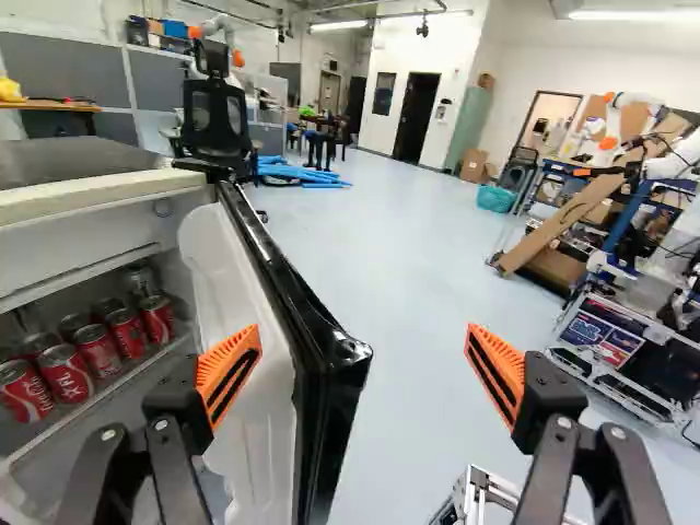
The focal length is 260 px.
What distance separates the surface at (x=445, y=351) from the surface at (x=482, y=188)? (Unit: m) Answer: 3.55
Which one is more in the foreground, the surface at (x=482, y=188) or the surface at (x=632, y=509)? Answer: surface at (x=632, y=509)
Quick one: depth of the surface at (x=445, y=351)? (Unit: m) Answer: 1.30
